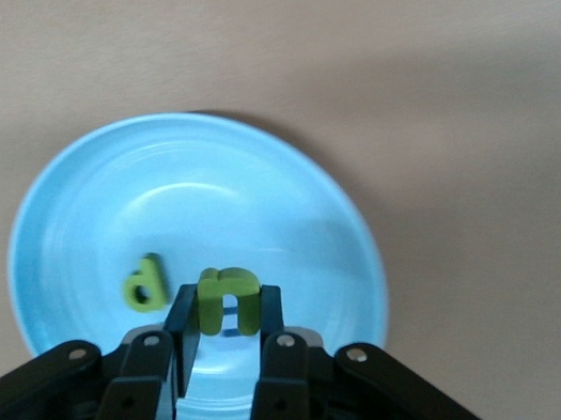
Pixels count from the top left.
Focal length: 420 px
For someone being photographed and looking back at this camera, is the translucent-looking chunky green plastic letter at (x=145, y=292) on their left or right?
right

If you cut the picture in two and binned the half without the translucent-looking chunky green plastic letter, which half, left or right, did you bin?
right

